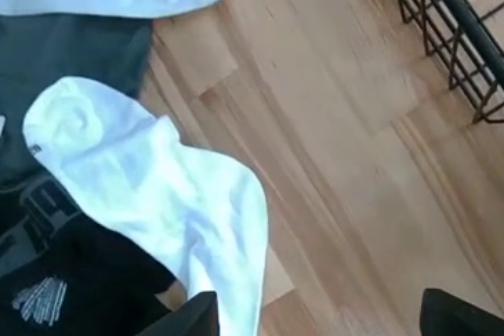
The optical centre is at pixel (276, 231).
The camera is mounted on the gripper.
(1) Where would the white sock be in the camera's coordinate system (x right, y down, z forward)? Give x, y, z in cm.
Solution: (-7.7, -2.6, 27.3)
